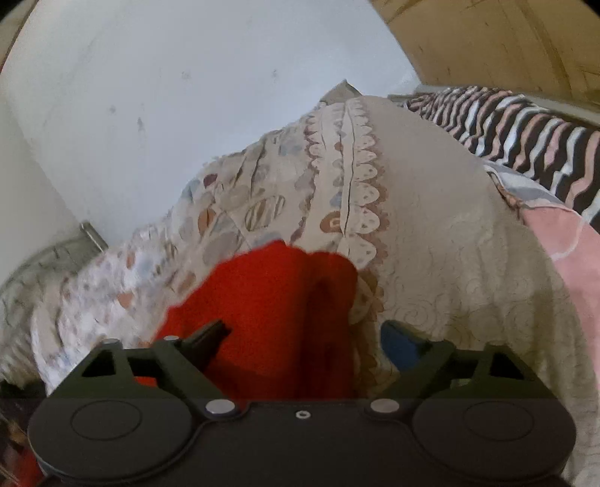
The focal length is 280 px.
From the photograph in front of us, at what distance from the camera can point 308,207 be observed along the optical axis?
15.07 inches

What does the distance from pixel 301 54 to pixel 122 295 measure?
125.7 cm

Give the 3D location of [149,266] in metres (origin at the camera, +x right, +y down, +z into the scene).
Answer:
(-0.382, 0.020, 0.622)

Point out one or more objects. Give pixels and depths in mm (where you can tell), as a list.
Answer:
- pink cloth (566, 255)
- white wall (180, 82): 1160 mm

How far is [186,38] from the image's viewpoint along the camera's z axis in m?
1.016

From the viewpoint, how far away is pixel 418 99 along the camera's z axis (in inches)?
24.93

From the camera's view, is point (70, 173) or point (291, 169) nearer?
point (291, 169)

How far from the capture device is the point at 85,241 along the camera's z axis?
1.603 metres

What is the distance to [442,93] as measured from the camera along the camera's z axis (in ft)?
1.562

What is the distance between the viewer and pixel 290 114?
1.264 metres

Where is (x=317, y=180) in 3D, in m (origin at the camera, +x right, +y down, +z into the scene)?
(0.021, -0.118, 0.416)

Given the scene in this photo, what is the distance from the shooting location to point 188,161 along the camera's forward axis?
1.411 m

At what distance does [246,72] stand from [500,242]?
140.0 cm

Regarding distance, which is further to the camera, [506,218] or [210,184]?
[210,184]

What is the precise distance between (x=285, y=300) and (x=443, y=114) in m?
0.514

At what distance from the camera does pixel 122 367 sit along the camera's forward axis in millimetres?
62

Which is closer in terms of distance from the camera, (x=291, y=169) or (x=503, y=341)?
(x=503, y=341)

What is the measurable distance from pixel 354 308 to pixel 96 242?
215.4cm
